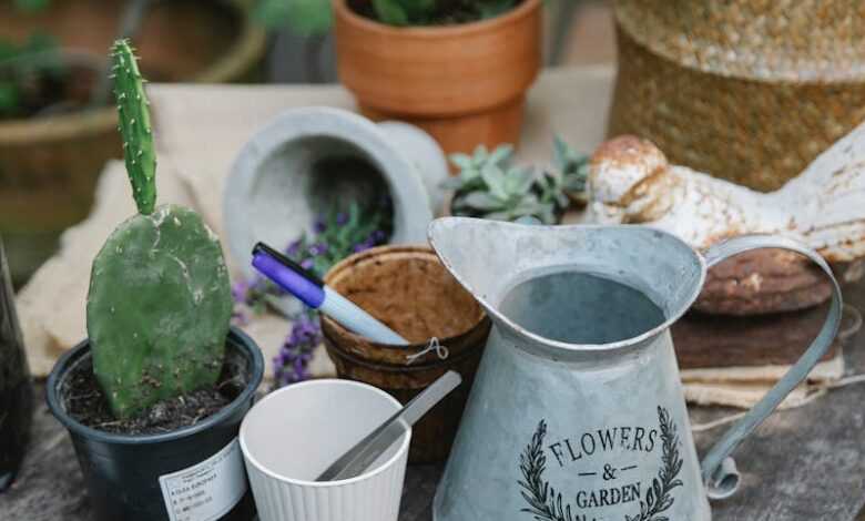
**Question:** What's the length of the vector from the metal scoop near (389, 430) to the pen cap near (289, 279) (centimetres)? Tell me briefly.
**Answer:** I'd say 9.4 centimeters.

**Question:** The gray stone planter near (329, 175), length end to end (centimetres)? Tell me briefly.
**Answer:** 13.8 centimeters, roughly.

**Question:** As seen in the photo, which lies farther from the camera: the gray stone planter near (329, 175) or the metal scoop near (389, 430)? Tell me briefly.
**Answer:** My answer is the gray stone planter.

